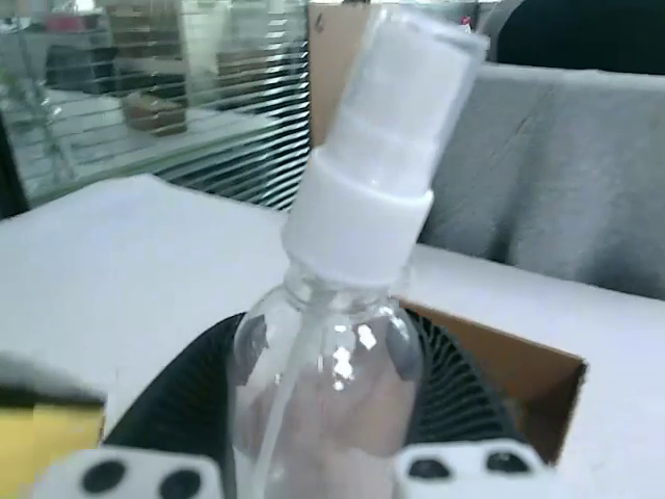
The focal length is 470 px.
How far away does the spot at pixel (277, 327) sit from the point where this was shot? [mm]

Around 95 mm

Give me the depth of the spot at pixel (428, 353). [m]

Around 0.105 m

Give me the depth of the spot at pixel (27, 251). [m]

Around 0.557 m

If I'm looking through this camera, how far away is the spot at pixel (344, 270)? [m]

Around 0.083 m

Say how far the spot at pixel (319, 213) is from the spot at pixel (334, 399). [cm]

Around 3.7 cm

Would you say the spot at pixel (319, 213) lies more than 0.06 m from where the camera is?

Yes

